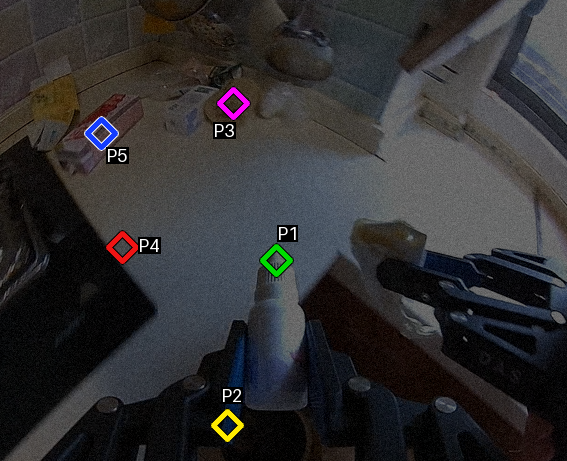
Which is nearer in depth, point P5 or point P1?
point P1
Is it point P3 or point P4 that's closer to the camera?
point P4
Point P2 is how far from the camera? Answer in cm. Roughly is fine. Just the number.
6
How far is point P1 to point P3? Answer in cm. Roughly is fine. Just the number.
28
